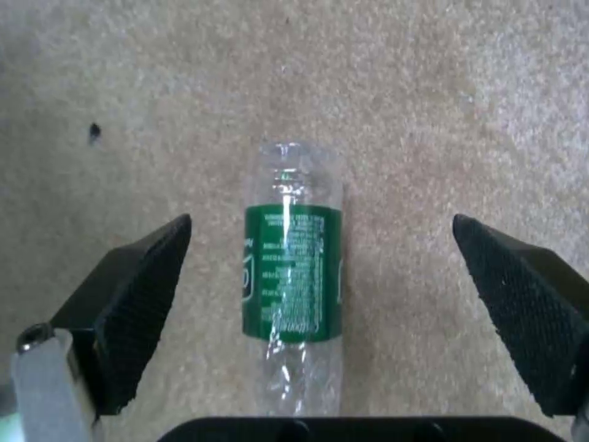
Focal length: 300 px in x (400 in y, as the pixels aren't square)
How far does the camera sit from the green label? A rough figure will do. Around 158 millimetres
Width of the green label please. A rough figure will do. Around 56 millimetres
